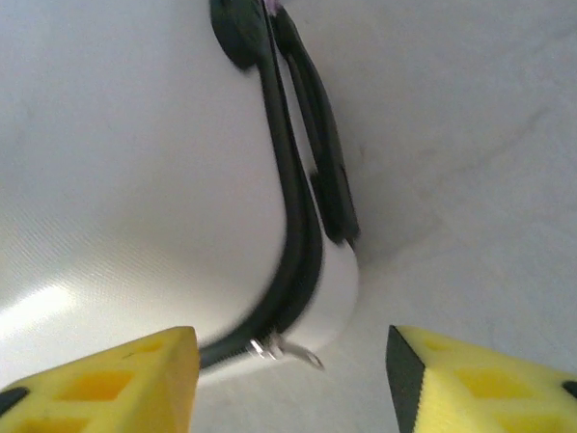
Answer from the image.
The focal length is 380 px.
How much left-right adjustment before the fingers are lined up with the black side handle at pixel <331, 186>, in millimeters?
Just about 22 millimeters to the right.

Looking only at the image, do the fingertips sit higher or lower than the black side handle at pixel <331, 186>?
In the image, the fingertips appear lower than the black side handle at pixel <331, 186>.

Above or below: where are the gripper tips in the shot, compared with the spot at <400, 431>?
In the shot, the gripper tips are above the spot at <400, 431>.

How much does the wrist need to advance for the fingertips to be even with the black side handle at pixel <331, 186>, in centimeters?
12.5 centimeters from the fingertips.

